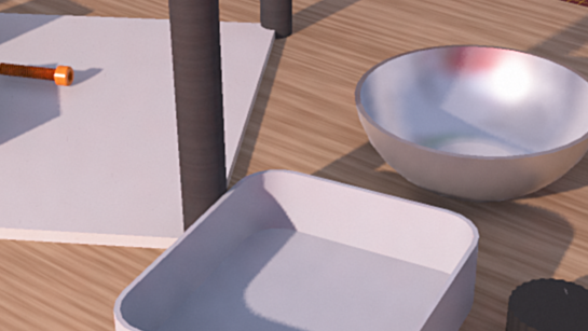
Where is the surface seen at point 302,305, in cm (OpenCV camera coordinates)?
(0.4, 6.4, 52.9)

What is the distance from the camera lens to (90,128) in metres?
0.667

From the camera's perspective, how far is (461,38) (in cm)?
78.6

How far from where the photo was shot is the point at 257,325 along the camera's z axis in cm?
51.7

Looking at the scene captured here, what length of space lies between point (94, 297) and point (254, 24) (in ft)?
0.998

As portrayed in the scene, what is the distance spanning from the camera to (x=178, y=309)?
52.7cm

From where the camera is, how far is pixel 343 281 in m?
0.544

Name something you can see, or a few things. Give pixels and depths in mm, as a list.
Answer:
- bolt (39, 72): 712 mm
- cap (554, 325): 487 mm
- tray (298, 306): 528 mm

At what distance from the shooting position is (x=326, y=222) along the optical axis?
1.870 feet

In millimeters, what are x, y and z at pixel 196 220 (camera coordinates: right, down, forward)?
(-46, 26, 550)

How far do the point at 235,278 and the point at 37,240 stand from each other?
107mm

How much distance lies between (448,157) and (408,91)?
10.7 centimetres

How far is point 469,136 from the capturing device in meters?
0.659

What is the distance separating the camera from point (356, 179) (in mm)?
629

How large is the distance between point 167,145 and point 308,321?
17.2 cm
